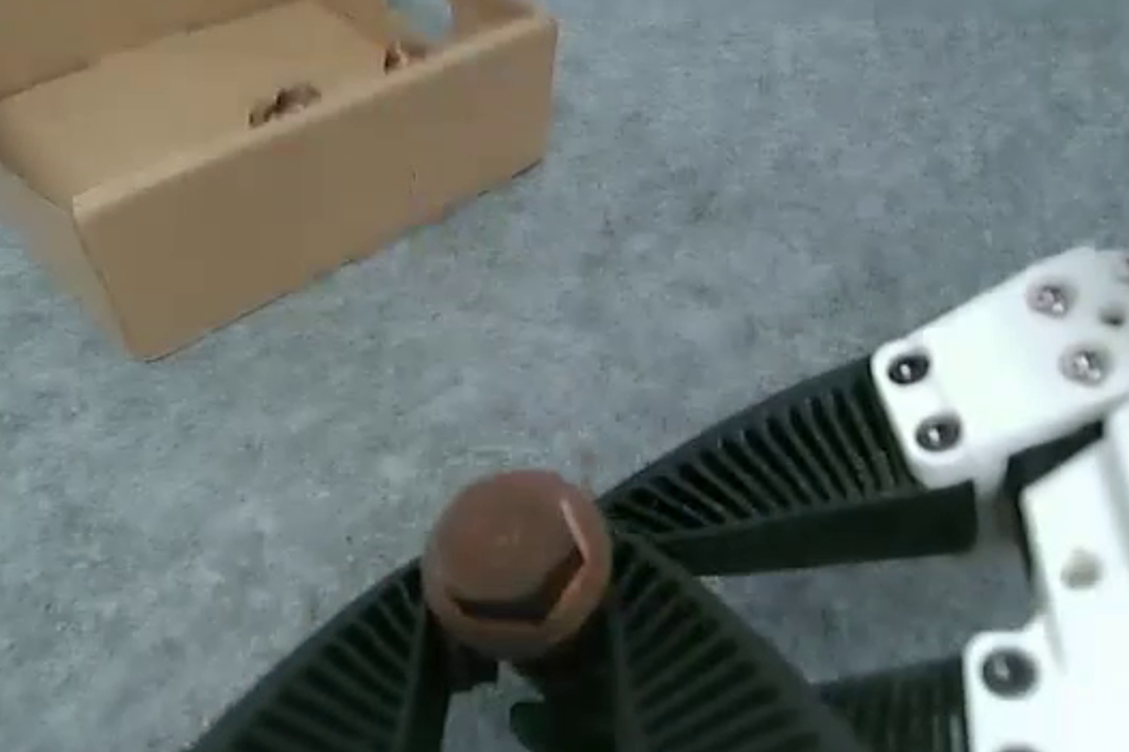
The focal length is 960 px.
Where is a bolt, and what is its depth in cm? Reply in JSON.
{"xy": [515, 551], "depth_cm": 11.5}
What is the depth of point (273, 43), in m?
0.439
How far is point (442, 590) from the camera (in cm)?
11.6
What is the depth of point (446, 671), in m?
0.116
